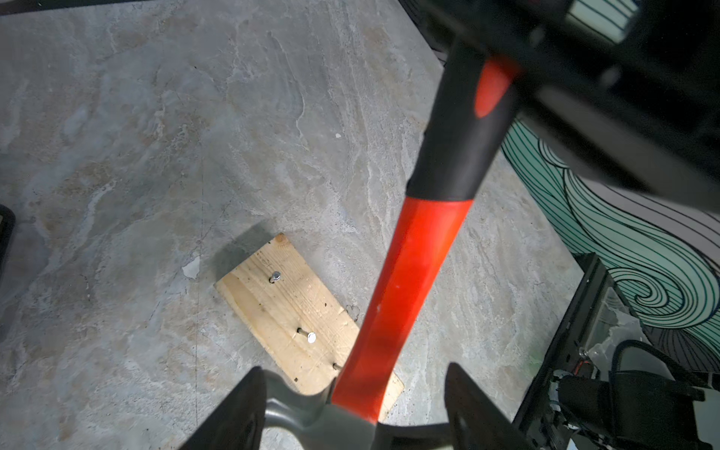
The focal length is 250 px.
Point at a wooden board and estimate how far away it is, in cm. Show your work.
Location: (286, 305)
Opposite edges: (247, 258), (332, 363)
Size in the image = √((332 − 247)² + (363 − 258)²) = 135 px
Actual size ≈ 12.6 cm
Distance from the camera = focal length × actual size / size in the image = 250 × 12.6 / 135 = 23.3 cm
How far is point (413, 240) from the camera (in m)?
0.084
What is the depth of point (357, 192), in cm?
35.6
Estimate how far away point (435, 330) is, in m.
0.344
